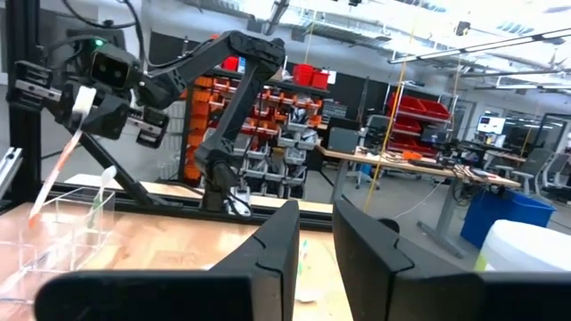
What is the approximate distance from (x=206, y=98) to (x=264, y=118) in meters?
0.515

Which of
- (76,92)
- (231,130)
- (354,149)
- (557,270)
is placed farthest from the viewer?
(354,149)

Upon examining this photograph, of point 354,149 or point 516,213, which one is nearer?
point 354,149

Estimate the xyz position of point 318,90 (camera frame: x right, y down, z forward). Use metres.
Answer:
(0.244, -0.553, 2.230)

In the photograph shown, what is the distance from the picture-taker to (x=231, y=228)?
2.008 ft

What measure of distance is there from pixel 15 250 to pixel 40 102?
240mm

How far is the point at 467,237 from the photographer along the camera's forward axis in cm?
299.7

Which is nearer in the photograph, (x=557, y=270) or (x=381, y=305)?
(x=381, y=305)

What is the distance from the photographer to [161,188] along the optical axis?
2.333ft

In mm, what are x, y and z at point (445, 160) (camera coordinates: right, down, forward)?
(1444, -16, 2613)

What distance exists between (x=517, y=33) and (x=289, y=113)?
424.2 cm

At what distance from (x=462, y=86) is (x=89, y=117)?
608.1 cm

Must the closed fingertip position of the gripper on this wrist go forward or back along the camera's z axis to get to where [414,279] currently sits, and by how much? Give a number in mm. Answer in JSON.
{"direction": "back", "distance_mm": 57}

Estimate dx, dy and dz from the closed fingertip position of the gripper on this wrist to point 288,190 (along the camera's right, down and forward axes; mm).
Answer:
(0, 219, 2298)

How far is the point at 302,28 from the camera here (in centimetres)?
482.3

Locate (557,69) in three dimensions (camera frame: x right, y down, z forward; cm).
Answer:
(434.8, -149.7, 459.9)

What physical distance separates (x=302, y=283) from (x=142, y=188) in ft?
1.261

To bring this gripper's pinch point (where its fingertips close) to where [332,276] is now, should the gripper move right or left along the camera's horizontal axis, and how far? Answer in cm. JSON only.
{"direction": "right", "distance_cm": 6.9}

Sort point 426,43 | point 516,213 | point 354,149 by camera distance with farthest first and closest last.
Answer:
1. point 426,43
2. point 516,213
3. point 354,149

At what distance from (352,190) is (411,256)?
3934mm

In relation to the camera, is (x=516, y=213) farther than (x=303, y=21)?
No

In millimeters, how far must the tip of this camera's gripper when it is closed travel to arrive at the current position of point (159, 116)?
370

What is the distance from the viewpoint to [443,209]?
9.261 feet

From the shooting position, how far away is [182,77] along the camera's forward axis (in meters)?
0.519

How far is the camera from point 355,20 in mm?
4597

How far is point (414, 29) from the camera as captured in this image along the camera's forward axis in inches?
175.61

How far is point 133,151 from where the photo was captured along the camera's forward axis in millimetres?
3426
